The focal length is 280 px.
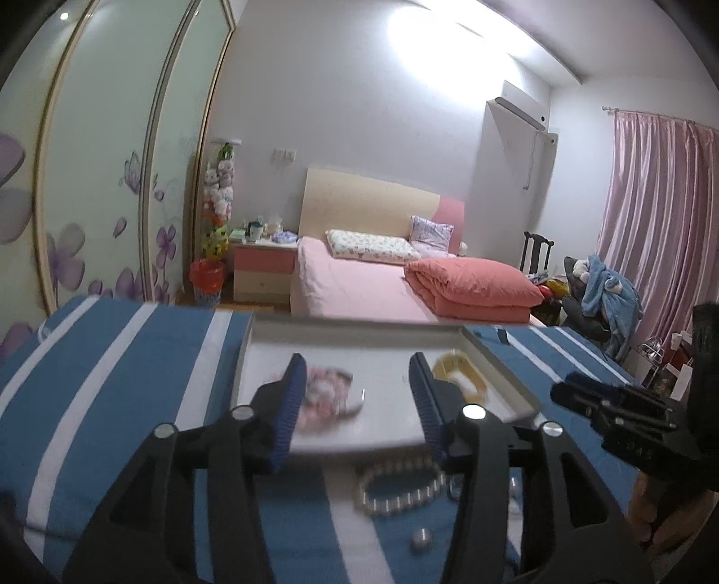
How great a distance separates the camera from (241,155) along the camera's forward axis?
1.827 m

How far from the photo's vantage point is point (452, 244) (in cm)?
245.1

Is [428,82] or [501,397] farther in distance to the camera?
[428,82]

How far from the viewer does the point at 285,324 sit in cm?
35.4

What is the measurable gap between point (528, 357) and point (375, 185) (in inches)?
78.40

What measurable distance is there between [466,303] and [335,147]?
1.589 m

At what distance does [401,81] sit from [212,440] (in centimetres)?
264.2

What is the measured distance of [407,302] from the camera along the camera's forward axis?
1.402 m

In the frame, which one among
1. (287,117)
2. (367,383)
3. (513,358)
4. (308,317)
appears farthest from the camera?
(287,117)

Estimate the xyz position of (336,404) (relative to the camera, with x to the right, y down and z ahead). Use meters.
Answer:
(-0.021, 0.105, 0.245)

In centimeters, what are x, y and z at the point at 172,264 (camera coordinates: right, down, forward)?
(-126.9, -19.2, 156.0)

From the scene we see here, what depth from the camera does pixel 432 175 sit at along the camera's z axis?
2285 mm

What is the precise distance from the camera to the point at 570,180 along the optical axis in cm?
219.0

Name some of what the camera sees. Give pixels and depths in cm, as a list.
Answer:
- shallow white rectangular tray (494, 364): 34.8 cm

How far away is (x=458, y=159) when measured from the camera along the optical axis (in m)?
2.280

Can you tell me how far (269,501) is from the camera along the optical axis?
15.1cm

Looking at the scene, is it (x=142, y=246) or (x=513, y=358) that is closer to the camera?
(x=513, y=358)

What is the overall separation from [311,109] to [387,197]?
97.6 centimetres
